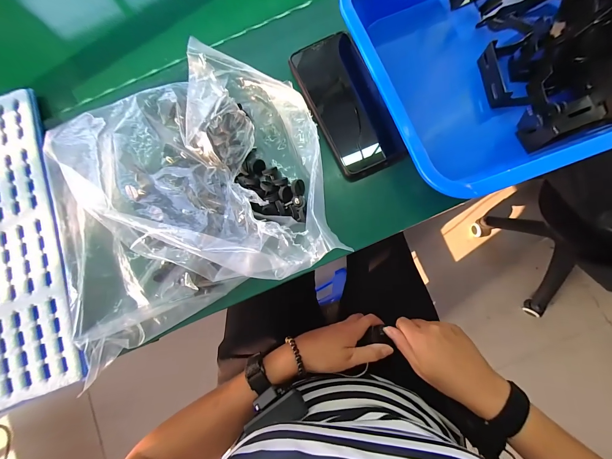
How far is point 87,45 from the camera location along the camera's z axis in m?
0.813

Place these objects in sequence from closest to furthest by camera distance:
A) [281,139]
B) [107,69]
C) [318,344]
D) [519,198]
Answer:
[281,139] < [318,344] < [107,69] < [519,198]

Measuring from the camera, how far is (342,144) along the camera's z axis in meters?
0.497

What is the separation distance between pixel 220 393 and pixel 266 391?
62mm

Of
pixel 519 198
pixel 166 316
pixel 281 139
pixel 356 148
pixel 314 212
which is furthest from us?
pixel 519 198

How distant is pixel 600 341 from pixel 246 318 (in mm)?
1266

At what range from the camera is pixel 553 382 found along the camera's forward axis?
1.060 meters

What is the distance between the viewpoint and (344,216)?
275 mm

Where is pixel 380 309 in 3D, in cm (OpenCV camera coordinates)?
(13.3, 14.1, 48.4)

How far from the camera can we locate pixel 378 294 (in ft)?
1.604

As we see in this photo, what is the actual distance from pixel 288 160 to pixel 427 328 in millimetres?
277

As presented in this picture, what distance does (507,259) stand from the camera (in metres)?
0.988

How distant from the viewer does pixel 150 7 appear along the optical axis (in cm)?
97.1

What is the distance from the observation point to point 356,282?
52.4cm

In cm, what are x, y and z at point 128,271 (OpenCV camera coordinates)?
(-18.3, 4.3, 28.2)

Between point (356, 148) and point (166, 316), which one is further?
point (356, 148)

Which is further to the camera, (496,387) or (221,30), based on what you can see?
(221,30)

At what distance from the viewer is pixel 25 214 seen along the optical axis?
0.296 m

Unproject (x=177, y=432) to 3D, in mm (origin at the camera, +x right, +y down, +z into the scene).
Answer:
(-152, 241, 324)

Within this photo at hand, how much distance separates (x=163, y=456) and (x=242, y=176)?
12.99 inches

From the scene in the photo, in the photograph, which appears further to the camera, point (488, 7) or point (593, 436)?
point (593, 436)

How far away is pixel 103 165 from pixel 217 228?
0.429 ft

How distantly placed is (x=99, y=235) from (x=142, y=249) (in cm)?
4.9
